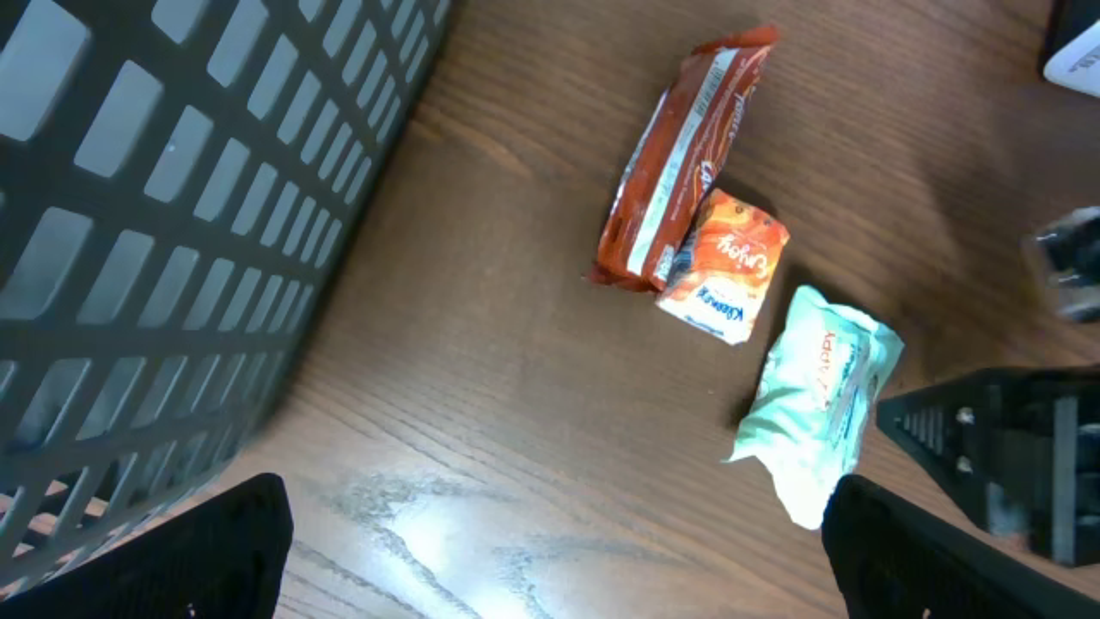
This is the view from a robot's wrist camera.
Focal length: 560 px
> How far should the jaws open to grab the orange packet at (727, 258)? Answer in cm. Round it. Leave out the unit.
5
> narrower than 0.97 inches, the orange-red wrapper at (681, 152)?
No.
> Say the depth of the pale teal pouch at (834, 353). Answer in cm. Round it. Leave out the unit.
32
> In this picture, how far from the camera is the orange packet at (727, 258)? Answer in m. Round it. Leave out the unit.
0.31
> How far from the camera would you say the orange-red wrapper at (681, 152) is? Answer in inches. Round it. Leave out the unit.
12
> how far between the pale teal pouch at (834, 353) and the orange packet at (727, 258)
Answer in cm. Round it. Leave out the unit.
8
